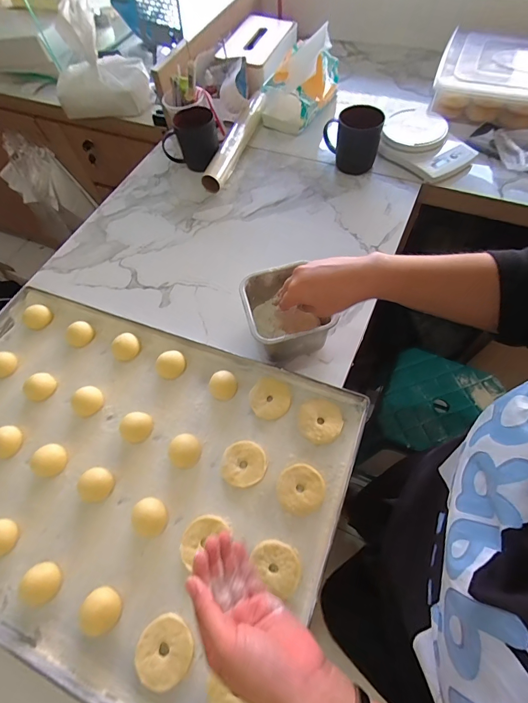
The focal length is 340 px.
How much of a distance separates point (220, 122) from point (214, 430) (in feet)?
2.37

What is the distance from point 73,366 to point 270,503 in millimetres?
367

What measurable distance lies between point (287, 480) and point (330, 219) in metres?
0.48

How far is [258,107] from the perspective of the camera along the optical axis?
776 mm

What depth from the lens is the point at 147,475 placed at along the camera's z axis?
455mm

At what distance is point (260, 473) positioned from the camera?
43.3 centimetres

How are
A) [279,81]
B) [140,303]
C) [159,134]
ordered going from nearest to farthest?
1. [140,303]
2. [279,81]
3. [159,134]

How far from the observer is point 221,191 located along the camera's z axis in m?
0.70

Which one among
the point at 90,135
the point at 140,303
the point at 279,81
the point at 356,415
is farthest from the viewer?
the point at 90,135

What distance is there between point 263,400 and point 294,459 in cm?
9.0

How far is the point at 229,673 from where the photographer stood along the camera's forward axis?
0.25 meters

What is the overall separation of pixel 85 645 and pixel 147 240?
2.013ft

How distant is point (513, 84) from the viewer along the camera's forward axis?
0.66 m

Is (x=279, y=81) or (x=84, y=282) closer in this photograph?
(x=84, y=282)

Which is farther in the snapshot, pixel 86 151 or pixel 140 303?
pixel 86 151

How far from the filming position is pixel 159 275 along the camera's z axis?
1.988 feet

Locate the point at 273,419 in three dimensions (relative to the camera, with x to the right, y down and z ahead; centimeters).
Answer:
(1.4, 9.4, 47.0)

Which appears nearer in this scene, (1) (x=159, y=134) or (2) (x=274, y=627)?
(2) (x=274, y=627)

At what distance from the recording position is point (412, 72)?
2.727 feet

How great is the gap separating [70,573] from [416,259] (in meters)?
0.53

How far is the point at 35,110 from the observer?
0.96m

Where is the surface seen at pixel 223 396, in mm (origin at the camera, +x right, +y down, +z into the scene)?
(-59, 65, 488)

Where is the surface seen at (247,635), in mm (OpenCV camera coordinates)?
(-12, 217, 257)
